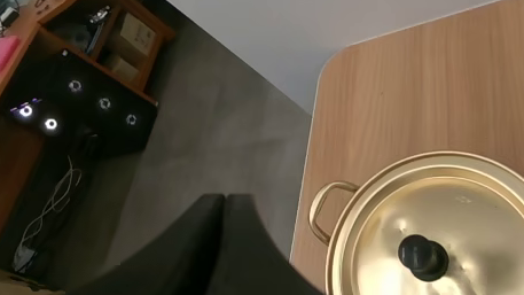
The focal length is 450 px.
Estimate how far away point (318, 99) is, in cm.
56.5
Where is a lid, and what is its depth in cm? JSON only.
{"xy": [452, 254], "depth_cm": 31.1}
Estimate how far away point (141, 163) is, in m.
2.334
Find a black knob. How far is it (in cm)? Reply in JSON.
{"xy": [423, 255], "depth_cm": 28.4}
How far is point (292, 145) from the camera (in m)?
1.701
